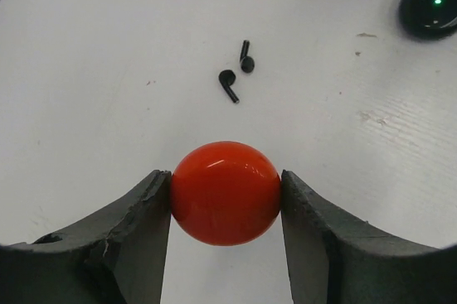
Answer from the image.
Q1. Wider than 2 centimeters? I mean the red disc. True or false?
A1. true

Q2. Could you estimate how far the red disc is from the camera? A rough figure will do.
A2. 14 centimeters

